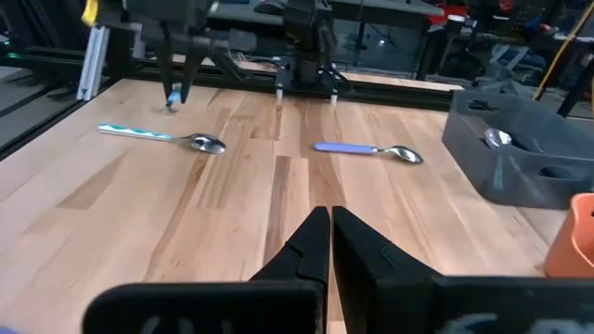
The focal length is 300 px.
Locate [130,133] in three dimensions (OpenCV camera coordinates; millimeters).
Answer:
(-241, -48, 419)

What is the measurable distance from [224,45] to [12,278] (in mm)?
302

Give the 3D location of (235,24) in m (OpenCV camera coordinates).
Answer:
(-0.201, -0.426, 0.894)

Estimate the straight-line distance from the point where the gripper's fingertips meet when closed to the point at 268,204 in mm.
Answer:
235

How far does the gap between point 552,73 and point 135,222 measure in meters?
2.949

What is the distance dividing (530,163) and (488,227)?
8.7cm

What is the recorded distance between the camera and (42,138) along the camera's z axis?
0.388 metres

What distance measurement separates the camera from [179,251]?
272 mm

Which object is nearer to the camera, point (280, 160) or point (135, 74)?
point (280, 160)

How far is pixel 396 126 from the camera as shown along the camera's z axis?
53.7cm

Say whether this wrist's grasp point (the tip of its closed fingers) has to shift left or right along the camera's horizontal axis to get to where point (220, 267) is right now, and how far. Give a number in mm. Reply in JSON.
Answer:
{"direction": "left", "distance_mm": 83}

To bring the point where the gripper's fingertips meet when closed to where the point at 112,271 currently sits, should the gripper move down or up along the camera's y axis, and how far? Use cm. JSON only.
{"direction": "down", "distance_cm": 6.8}

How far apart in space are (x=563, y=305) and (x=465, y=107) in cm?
53.0

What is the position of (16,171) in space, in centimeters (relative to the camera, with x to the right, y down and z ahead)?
(-32.1, 0.5, 33.4)

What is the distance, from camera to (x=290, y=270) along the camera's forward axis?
61mm

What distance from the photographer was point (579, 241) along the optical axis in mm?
303

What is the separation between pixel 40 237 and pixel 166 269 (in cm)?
12.2

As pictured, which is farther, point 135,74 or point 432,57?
point 432,57

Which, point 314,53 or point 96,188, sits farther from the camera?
point 314,53

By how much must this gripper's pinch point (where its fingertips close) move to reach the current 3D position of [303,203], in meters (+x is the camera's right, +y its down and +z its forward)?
(-0.009, 0.023, 0.237)

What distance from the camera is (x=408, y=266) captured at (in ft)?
0.207

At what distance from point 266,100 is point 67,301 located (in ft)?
1.401

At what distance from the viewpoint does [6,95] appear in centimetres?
47.3

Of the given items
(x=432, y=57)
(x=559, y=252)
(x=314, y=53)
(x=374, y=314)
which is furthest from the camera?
(x=432, y=57)

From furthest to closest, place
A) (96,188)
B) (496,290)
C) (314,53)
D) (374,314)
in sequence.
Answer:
1. (314,53)
2. (96,188)
3. (374,314)
4. (496,290)

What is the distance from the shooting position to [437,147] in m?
0.489

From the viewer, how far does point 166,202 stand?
321 mm
